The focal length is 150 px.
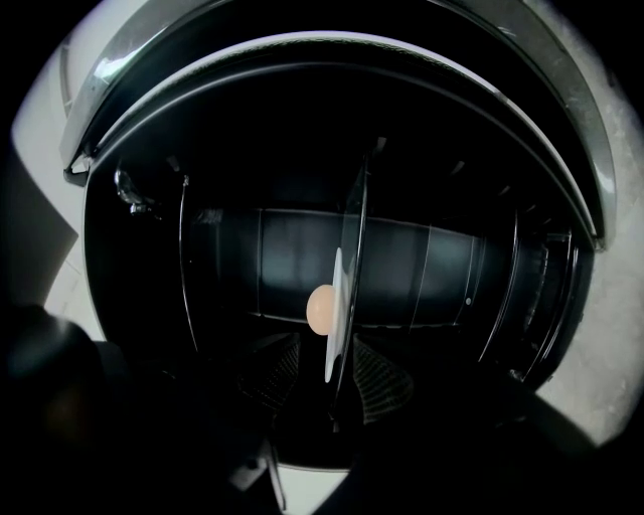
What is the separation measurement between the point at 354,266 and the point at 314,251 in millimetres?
232

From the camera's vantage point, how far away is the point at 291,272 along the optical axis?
0.367 metres

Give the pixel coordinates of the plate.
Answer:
(339, 287)

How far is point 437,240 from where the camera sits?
1.111 ft

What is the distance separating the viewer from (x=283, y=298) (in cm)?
37.8

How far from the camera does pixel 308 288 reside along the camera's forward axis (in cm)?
37.1

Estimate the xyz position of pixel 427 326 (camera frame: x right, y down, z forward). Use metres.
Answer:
(0.306, 0.203, 0.378)

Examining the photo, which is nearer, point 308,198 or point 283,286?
point 308,198

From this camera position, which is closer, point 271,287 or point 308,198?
point 308,198

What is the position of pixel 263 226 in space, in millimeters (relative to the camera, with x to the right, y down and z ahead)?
(-149, -77, 353)

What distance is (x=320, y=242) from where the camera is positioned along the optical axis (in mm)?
350

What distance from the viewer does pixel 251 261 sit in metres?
0.370

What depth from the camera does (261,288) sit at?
1.247 feet

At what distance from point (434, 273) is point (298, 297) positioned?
1.194 feet

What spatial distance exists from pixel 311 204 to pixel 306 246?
0.320ft

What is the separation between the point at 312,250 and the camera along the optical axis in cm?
35.5

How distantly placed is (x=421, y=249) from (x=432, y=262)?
1.94 inches
